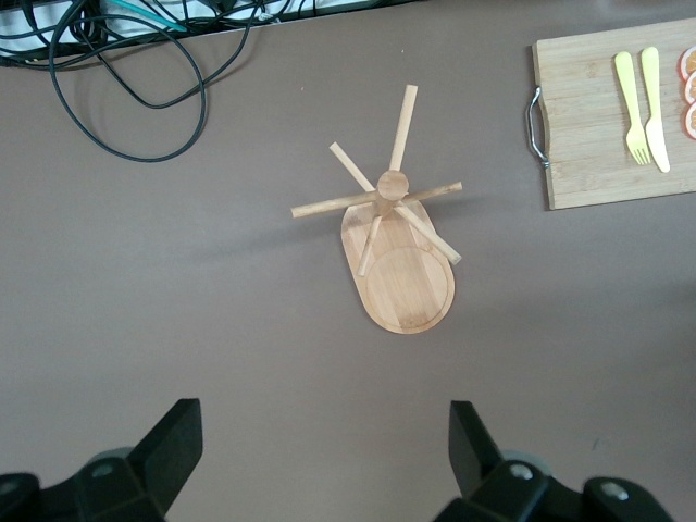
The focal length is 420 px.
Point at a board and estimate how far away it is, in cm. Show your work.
Location: (593, 121)
Edge pixels: (605, 32), (628, 200)
Apparent span = √((628 - 605)² + (200 - 32)²) = 170 px
Real span ≈ 23.7 cm
Distance = focal length · real span / apparent span = 420 · 23.7 / 170 = 58.6 cm
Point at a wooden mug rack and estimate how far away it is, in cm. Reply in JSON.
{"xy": [396, 245], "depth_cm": 61.2}
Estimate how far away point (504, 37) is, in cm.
60.4
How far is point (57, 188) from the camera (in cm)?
62.7
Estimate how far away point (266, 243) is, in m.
0.625
